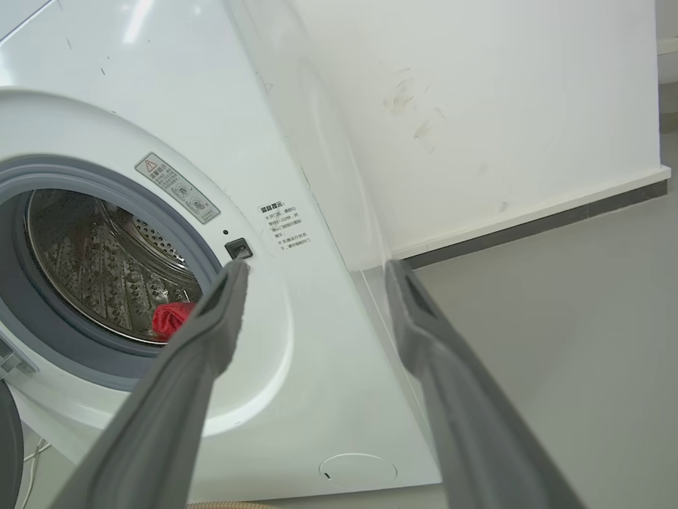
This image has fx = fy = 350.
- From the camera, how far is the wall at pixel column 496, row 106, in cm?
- The z-distance from the camera to the wall at pixel column 496, row 106 is 81.4 cm.
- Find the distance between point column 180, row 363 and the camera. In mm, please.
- The camera sees point column 180, row 363 at a depth of 73 mm.
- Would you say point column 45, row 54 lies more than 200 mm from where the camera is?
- yep
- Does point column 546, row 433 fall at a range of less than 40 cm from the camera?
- nope
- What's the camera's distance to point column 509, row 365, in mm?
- Point column 509, row 365 appears at a camera distance of 681 mm.
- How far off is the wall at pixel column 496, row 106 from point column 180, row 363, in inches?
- Point column 180, row 363 and the wall at pixel column 496, row 106 sit about 36.0 in from each other.
